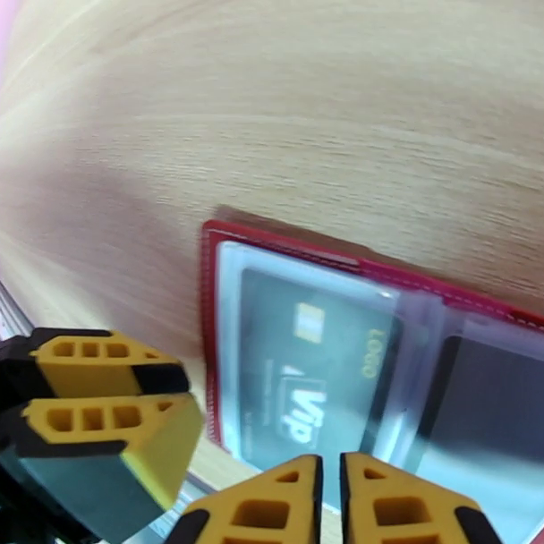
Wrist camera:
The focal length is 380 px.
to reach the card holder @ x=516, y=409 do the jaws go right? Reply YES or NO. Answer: YES
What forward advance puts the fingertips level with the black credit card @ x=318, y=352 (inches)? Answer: 1.4 in
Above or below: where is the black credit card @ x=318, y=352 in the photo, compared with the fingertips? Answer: above
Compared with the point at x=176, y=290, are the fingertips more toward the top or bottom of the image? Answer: bottom
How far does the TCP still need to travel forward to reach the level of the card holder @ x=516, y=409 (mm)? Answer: 5 mm
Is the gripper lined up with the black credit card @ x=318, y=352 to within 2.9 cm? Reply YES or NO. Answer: YES
